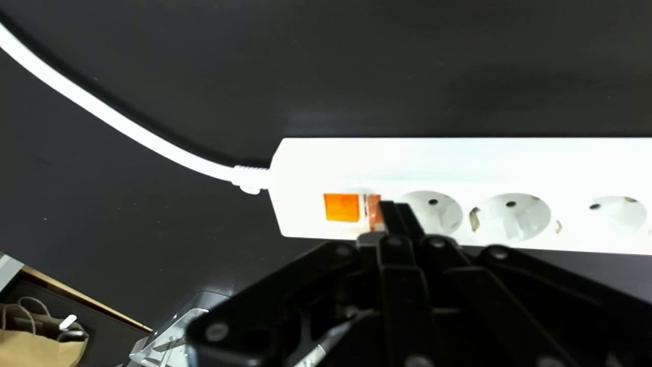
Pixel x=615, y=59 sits 17.2 cm from the camera.
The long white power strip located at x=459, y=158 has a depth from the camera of 19.8 cm.
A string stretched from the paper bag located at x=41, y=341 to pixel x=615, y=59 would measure 142.5 cm.
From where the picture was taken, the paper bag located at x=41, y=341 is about 108.6 cm away.
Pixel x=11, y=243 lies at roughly 36.5 cm from the camera.
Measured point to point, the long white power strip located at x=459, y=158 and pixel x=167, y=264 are 28.1 cm apart.
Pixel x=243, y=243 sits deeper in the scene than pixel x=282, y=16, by 12.8 cm.
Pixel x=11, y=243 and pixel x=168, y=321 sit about 17.1 cm from each other.
